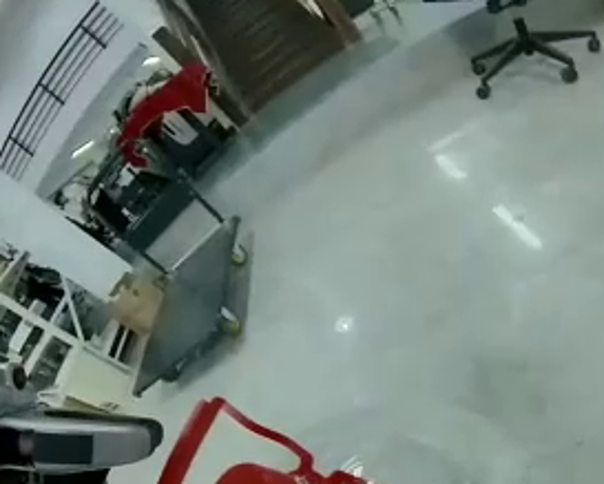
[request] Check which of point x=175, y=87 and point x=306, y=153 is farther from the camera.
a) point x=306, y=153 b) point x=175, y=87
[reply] b
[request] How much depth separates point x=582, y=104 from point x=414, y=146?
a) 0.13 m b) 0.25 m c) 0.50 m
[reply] c
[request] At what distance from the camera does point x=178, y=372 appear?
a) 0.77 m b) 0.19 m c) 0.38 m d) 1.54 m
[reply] d
